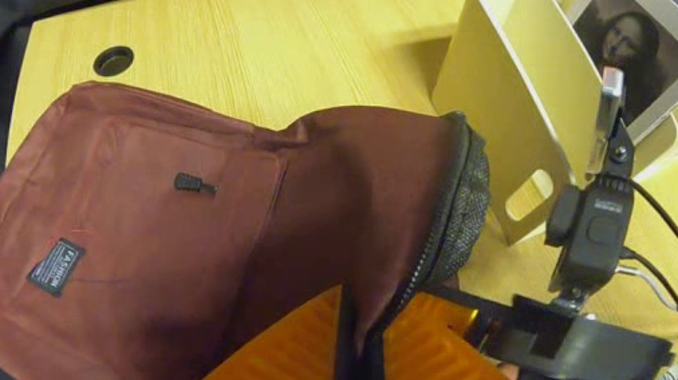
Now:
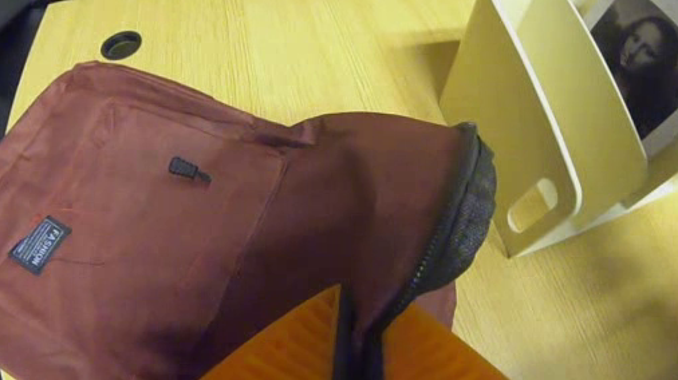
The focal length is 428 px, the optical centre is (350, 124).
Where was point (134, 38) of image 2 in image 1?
[126, 52]
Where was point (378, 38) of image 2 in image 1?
[367, 39]
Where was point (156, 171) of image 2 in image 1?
[162, 187]
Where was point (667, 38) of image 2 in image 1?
[647, 30]
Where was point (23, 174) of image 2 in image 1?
[32, 199]
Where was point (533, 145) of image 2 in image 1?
[527, 138]
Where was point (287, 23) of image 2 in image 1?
[276, 29]
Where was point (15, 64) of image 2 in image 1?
[7, 86]
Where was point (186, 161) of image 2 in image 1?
[191, 175]
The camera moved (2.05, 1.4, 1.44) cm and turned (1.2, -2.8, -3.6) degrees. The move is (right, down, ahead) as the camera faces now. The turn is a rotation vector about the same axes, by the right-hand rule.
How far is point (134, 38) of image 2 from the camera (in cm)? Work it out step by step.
Same point in image 1: (126, 52)
Lens distortion: too large to triangulate
Depth: about 50.2 cm
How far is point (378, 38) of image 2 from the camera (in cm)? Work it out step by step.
Same point in image 1: (367, 39)
Lens distortion: too large to triangulate
Depth: about 54.9 cm
